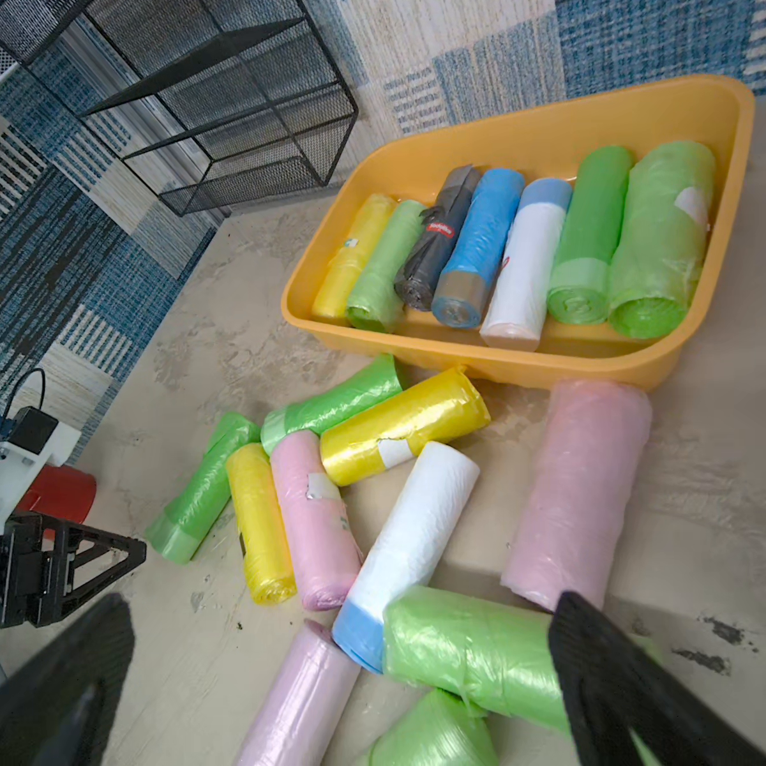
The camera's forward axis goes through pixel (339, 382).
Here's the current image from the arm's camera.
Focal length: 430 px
Prompt: I'm trying to figure out where the pink roll is compared to the tips of the gripper fingers. Can you give me x, y, z in cm? The axes follow the camera: x right, y down, z forward.
Response: (13.9, 1.0, 15.7)

